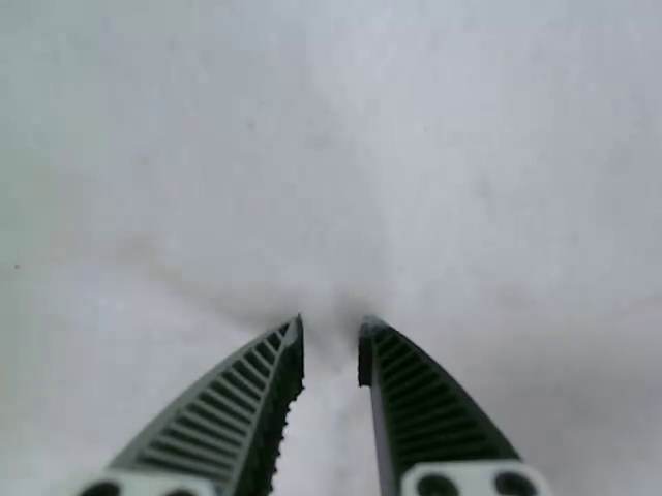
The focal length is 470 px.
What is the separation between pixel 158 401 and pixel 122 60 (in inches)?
3.66

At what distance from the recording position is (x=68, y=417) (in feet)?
0.456

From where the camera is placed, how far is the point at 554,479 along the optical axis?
5.85 inches

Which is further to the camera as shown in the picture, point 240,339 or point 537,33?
point 240,339

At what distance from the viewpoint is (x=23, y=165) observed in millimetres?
115

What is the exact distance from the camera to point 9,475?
146 mm

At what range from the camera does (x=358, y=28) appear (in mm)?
104

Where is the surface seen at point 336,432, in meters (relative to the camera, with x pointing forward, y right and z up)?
(0.143, 0.002, -0.056)

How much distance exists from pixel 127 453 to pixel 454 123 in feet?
0.319

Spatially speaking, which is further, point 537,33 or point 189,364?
point 189,364

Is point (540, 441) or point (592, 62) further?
point (540, 441)

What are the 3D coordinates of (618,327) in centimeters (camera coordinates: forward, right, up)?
(13.0, 7.9, -2.1)

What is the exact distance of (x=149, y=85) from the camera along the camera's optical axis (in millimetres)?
109

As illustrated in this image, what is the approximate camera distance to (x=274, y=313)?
0.423 feet

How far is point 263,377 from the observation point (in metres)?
0.102

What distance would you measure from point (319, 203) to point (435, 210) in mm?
30

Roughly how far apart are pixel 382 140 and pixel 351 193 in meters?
0.015

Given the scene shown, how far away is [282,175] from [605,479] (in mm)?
139

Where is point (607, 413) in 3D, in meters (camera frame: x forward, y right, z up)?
(0.139, 0.082, -0.049)

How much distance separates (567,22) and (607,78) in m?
0.016

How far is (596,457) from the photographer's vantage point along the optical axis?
0.145m
